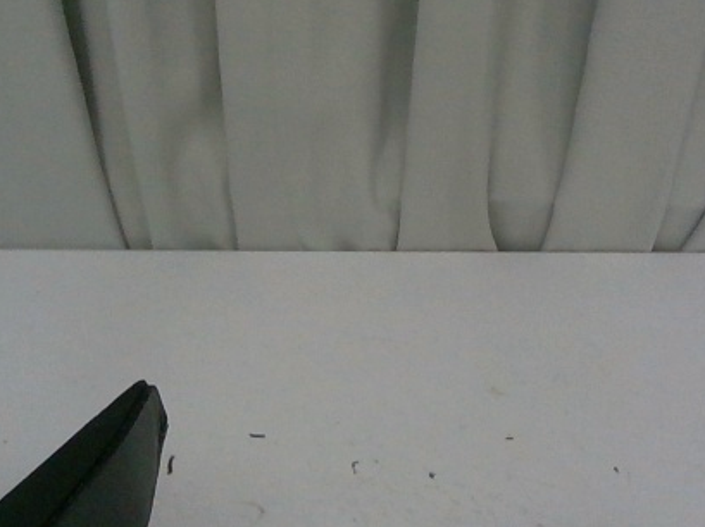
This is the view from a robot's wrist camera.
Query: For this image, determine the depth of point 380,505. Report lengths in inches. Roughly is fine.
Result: 16 in.
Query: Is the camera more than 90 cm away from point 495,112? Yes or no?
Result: No.
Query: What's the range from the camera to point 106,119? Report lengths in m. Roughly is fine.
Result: 0.56 m.
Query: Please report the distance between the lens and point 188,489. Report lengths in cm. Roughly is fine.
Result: 40 cm.
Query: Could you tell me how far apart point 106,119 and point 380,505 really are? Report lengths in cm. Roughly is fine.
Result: 37 cm.
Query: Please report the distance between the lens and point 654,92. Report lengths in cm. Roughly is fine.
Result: 49 cm.
